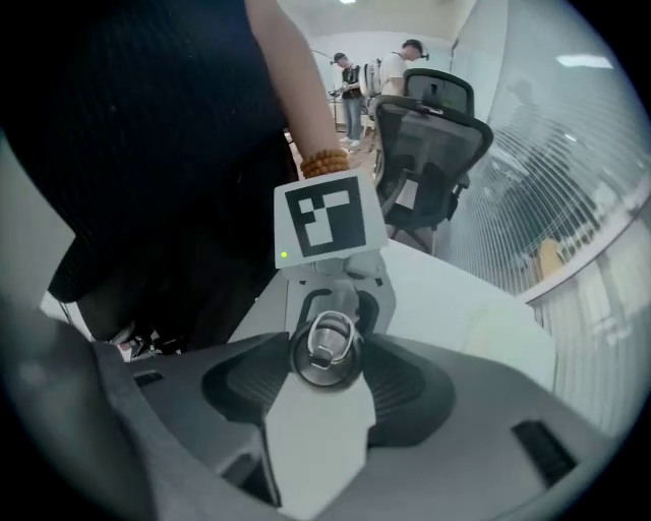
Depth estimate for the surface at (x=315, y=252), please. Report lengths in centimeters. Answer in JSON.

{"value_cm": 11.1}

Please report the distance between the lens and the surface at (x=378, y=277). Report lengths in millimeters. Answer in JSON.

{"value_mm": 154}

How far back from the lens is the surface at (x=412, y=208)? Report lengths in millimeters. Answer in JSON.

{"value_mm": 768}

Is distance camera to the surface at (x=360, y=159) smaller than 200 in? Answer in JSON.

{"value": true}

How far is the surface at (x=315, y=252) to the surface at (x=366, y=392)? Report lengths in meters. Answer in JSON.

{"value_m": 0.211}

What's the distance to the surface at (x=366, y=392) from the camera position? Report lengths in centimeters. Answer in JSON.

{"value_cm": 17.1}

